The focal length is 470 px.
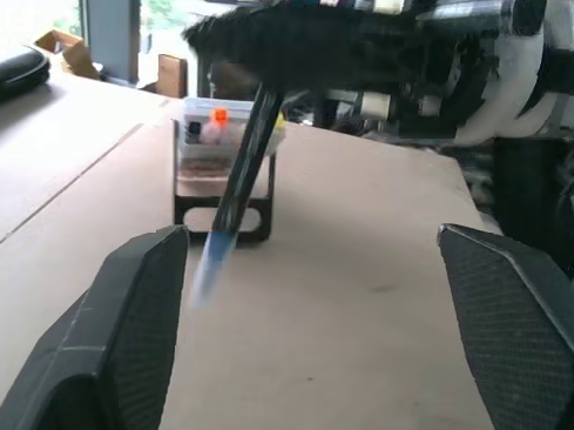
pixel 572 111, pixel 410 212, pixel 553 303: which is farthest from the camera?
pixel 410 212

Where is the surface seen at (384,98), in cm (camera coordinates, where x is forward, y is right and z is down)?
(16.7, 3.5, -4.2)

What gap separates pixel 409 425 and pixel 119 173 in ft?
1.01

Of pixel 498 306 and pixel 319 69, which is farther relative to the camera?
pixel 319 69

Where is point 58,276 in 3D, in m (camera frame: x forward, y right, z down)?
(0.293, -0.148, 0.040)

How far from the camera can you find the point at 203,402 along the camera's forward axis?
0.774 ft

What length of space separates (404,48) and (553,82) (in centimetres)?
8.1

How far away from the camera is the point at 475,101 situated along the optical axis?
17.7 cm

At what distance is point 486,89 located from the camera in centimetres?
17.7

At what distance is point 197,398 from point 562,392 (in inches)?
8.16

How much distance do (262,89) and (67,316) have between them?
102 mm

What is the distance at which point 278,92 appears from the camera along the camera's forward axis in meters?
0.15

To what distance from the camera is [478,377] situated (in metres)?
0.09

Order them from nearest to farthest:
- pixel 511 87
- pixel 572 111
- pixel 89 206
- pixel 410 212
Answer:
1. pixel 511 87
2. pixel 572 111
3. pixel 89 206
4. pixel 410 212

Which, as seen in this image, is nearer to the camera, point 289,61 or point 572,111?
point 289,61

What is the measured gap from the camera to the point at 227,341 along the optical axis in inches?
10.71

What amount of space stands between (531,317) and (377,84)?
10.8 centimetres

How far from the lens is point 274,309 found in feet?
0.99

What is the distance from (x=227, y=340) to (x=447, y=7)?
0.21 m

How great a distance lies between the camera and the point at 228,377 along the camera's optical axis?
251mm

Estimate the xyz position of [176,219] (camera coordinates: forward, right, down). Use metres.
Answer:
(0.315, -0.076, 0.003)

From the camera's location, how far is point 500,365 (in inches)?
3.01

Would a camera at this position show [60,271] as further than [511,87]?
Yes
